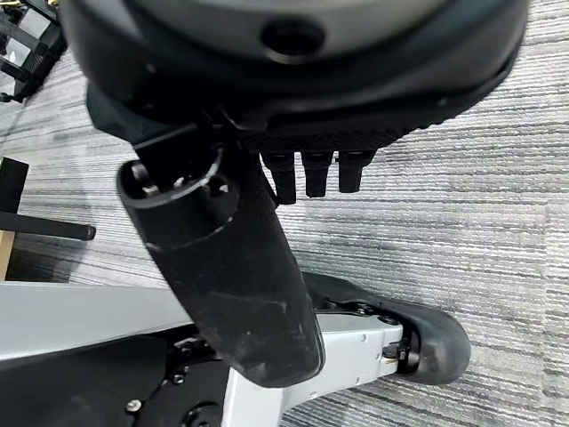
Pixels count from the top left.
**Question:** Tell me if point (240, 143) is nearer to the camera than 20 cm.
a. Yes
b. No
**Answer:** a

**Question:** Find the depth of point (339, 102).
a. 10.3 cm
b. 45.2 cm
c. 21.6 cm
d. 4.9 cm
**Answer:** d

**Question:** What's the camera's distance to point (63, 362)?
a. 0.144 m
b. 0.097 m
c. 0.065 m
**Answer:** c

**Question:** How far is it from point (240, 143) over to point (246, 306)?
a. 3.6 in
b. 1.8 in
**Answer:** b

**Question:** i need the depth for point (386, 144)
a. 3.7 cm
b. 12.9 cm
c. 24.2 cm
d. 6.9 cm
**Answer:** d

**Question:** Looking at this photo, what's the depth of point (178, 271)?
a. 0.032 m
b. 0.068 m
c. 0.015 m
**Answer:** b

